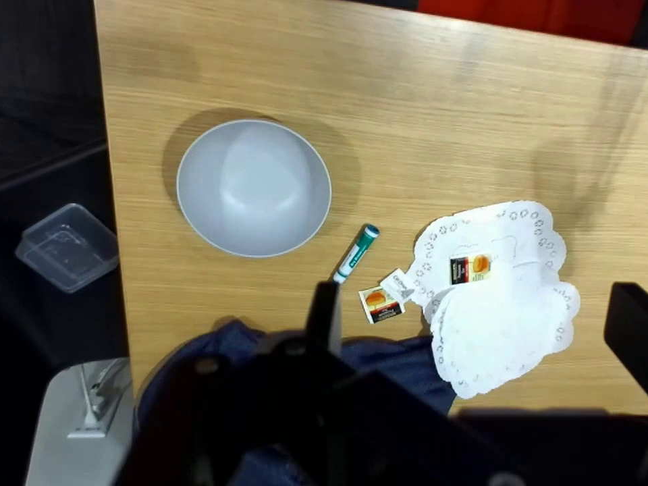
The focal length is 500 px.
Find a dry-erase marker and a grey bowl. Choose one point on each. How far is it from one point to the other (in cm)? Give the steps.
Dry-erase marker: at (367, 237), depth ~ 66.9 cm
Grey bowl: at (254, 179), depth ~ 61.6 cm
Difference across the image ~ 15.7 cm
Depth difference = 66.9 - 61.6 = 5.3 cm
Straight-line distance = sqrt(difference across the image**2 + depth difference**2) = sqrt(15.7**2 + 5.3**2) = 16.6 cm
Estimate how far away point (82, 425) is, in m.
1.049
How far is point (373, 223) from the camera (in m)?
0.681
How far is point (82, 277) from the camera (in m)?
0.887
